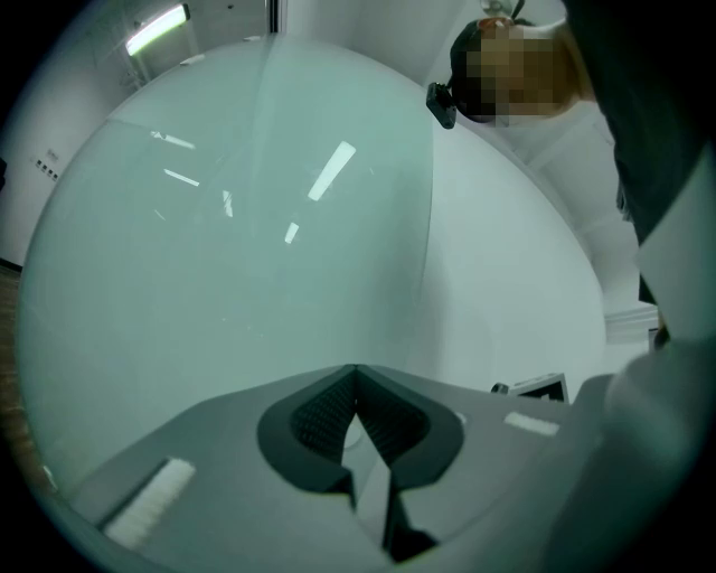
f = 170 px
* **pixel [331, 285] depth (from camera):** 38.3 cm
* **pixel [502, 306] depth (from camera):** 41.5 cm
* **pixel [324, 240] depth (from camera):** 39.5 cm
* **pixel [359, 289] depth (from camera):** 38.8 cm
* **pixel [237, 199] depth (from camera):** 36.8 cm
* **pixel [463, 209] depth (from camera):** 44.6 cm
